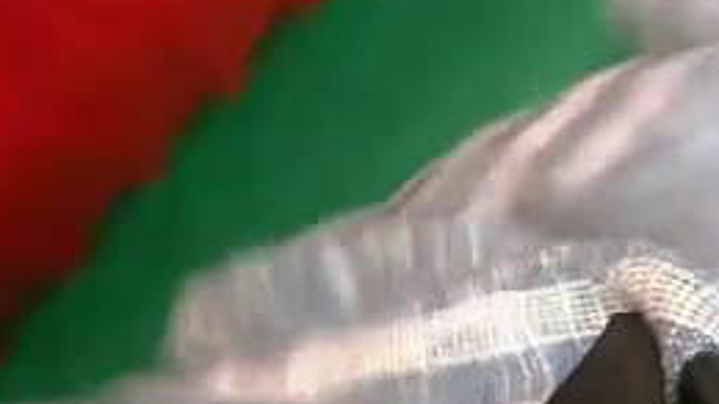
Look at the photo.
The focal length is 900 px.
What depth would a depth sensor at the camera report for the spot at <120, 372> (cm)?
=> 24.6cm
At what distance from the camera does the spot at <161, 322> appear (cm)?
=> 24.6cm
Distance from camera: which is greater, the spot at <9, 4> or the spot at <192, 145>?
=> the spot at <192, 145>
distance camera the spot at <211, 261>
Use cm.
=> 24.7cm
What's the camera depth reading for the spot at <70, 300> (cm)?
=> 25.2cm
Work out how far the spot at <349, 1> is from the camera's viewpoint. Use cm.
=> 25.4cm
